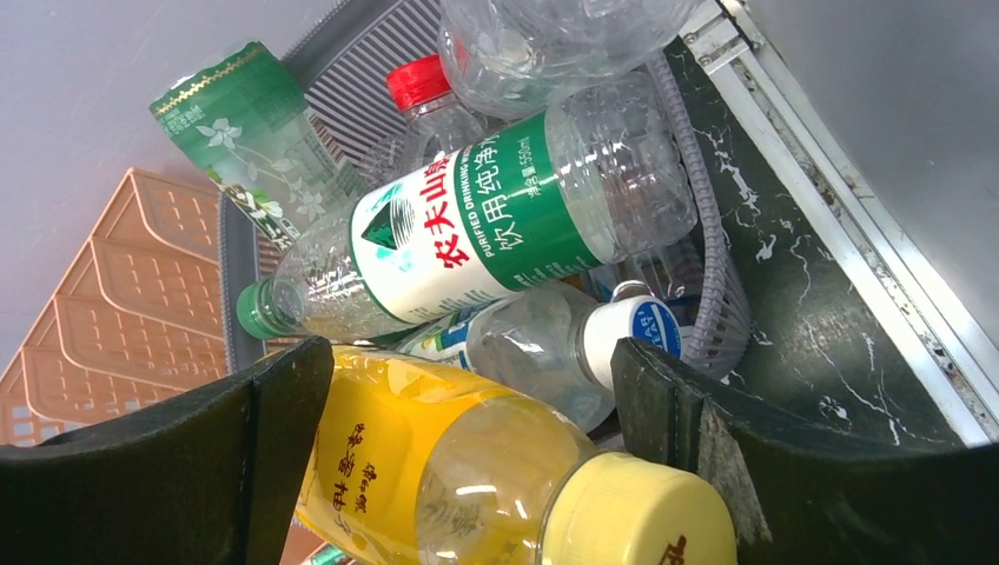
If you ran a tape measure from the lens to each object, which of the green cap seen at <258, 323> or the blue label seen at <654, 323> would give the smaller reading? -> The blue label.
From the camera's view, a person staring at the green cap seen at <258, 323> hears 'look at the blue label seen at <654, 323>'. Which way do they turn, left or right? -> Right.
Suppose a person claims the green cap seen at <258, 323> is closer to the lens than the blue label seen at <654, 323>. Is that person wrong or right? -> Wrong.
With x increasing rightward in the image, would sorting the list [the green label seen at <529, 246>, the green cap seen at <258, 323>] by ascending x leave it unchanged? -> No.
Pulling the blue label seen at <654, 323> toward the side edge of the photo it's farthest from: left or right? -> Left.
